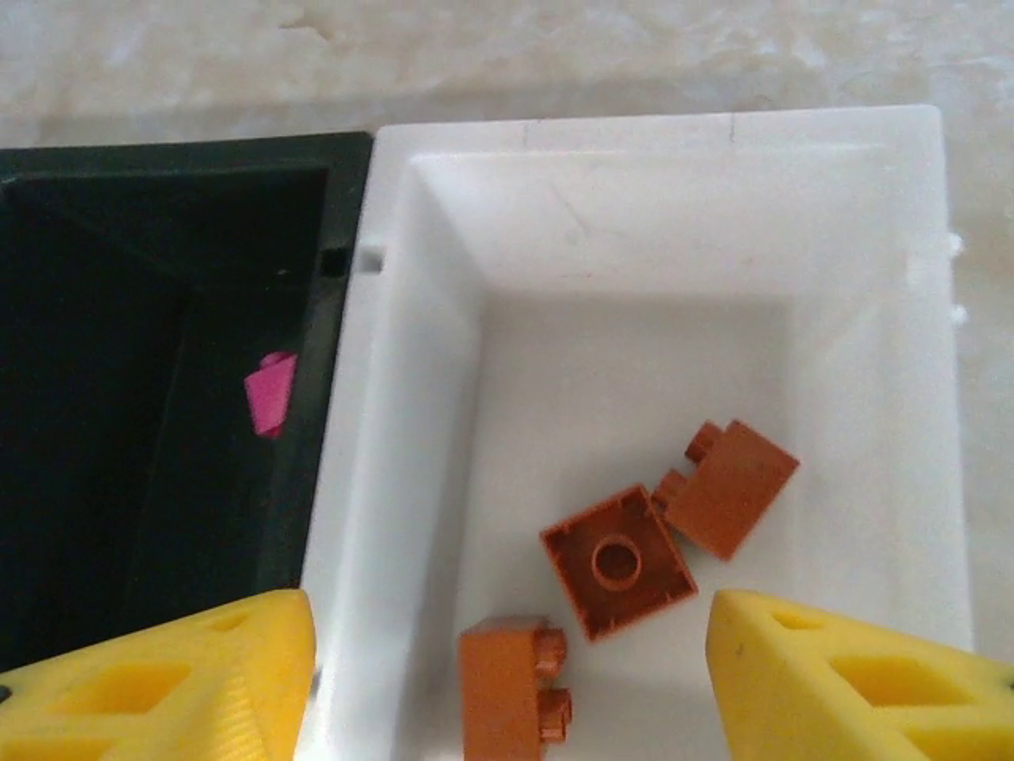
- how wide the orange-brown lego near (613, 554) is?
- 3.2 cm.
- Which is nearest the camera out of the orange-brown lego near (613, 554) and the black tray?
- The orange-brown lego.
